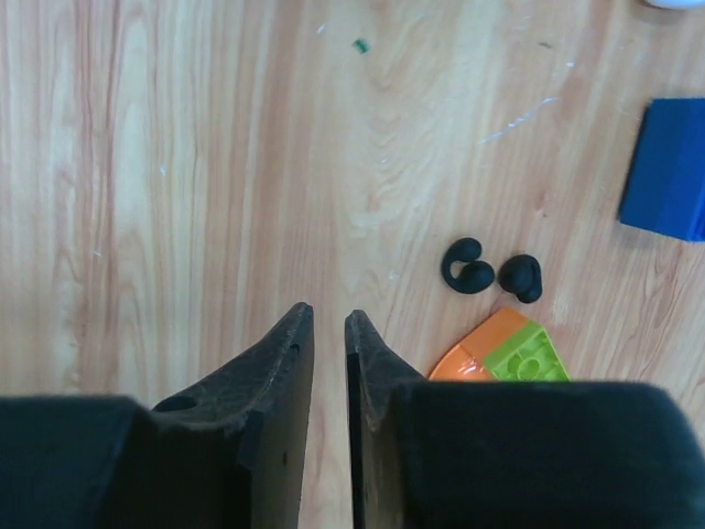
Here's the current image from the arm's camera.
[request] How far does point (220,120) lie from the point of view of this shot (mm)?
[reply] 173 millimetres
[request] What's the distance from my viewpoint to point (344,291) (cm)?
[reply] 21.2 centimetres
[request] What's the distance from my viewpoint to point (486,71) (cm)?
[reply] 20.4 centimetres
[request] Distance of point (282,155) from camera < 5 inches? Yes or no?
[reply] no
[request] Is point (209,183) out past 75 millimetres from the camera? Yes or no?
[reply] yes
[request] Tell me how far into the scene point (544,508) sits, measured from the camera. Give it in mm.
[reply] 29 millimetres
